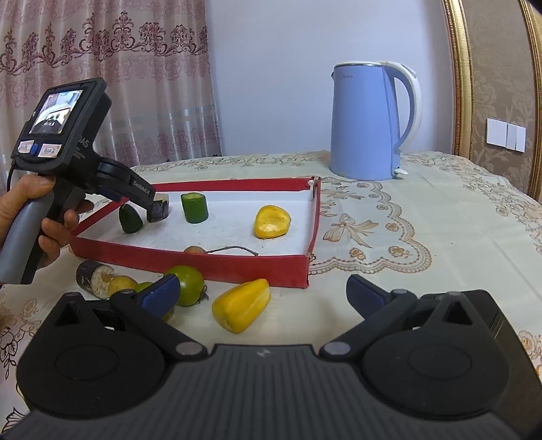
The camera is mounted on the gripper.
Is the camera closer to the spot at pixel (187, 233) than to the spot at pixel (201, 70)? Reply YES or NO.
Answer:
YES
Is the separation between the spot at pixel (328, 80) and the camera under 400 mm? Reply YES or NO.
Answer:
NO
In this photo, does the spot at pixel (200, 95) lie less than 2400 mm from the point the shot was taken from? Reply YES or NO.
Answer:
YES
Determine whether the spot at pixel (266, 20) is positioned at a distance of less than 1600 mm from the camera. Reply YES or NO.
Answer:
YES
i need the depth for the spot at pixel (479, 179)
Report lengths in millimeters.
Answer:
420
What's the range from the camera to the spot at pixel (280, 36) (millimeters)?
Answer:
1011
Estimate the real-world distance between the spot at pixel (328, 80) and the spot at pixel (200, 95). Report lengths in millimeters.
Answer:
738
